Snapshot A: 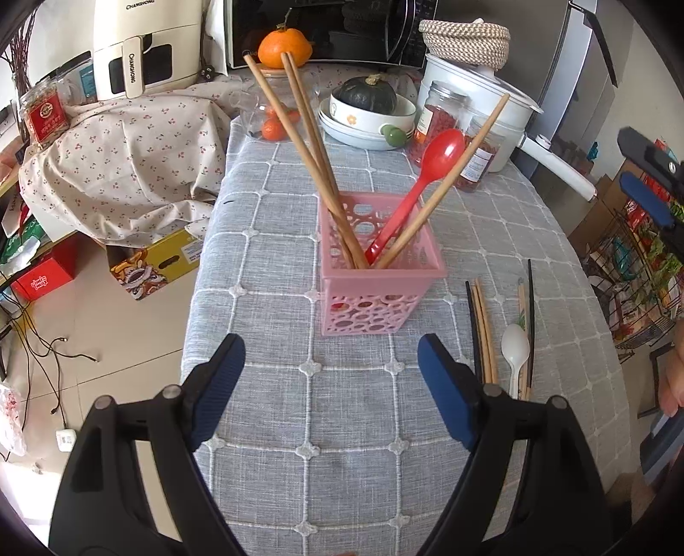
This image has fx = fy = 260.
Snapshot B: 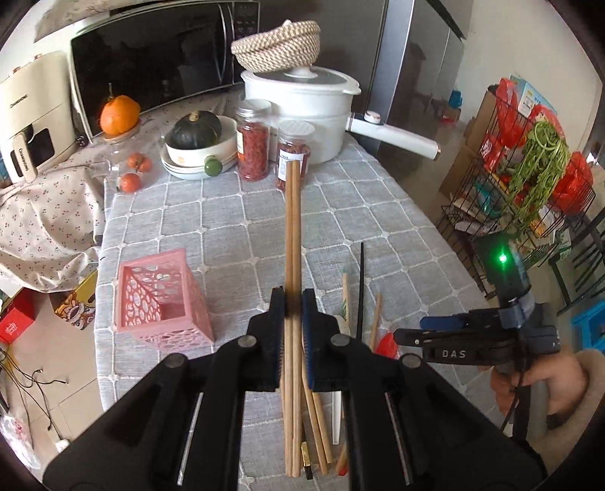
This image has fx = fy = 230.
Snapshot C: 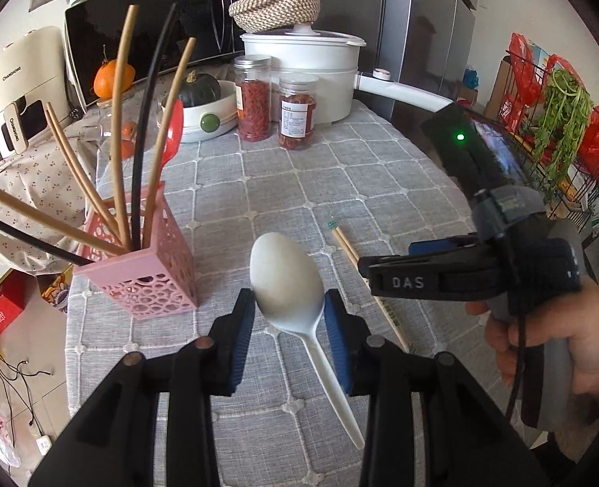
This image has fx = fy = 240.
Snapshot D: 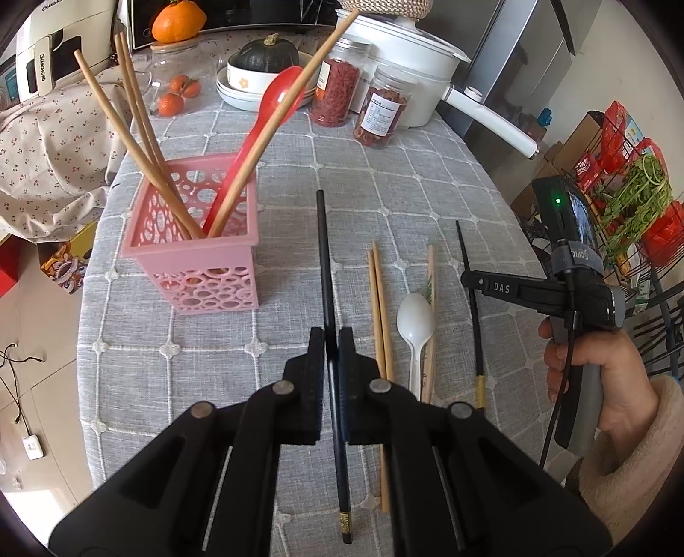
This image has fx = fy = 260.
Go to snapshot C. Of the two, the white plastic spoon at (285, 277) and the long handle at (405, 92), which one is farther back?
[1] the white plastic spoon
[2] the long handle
[2]
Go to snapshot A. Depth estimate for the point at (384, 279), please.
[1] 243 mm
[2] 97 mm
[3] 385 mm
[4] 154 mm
[4]
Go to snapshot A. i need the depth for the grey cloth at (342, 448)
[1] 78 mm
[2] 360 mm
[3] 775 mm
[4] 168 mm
[4]
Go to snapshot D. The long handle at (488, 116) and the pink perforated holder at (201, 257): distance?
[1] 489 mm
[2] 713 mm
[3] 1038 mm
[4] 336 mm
[1]
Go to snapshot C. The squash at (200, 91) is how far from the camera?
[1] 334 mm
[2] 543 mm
[1]
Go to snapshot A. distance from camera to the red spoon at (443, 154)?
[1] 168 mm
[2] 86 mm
[1]
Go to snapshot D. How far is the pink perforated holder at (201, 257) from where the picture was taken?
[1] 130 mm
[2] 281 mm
[1]
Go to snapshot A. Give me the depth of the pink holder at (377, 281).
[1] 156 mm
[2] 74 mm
[1]
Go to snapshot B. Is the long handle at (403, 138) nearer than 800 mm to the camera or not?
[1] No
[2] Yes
[2]
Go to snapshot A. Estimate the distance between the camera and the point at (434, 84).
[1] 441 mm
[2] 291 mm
[2]
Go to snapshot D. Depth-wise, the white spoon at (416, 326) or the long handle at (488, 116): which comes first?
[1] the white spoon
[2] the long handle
[1]
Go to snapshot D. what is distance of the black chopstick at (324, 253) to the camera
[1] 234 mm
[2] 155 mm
[2]
